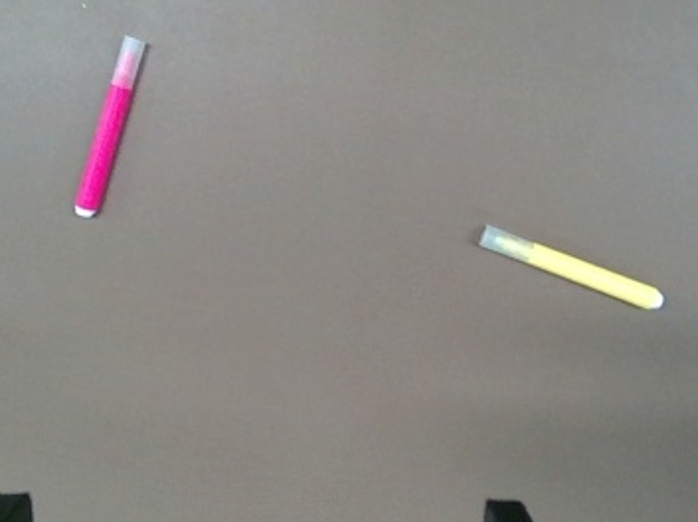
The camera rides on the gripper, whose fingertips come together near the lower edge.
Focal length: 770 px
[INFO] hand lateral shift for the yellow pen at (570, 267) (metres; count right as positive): 0.19
